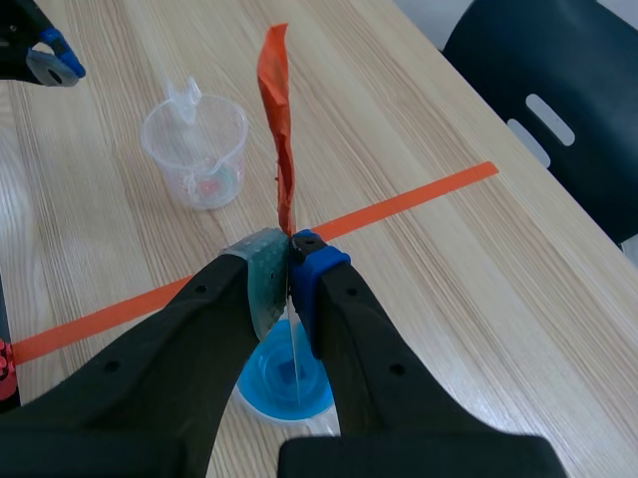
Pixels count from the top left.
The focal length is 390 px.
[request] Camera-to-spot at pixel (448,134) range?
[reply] 20.2 inches
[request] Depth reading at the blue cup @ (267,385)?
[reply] 12.5 inches
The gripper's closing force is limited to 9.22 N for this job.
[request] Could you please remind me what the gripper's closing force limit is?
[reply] The closing force limit is 9.22 N.
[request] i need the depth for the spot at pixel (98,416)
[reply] 2.2 inches
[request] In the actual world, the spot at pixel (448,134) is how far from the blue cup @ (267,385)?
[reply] 15.1 inches
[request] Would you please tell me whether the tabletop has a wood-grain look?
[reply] Yes, the tabletop has a light wood-grain look.
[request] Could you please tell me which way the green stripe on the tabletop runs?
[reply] It's orange-red, and runs diagonally.
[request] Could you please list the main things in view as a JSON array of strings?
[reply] ["gripper fingers", "thin orange item", "clear plastic cup", "blue round container", "strip across the table", "table", "dark slotted object"]
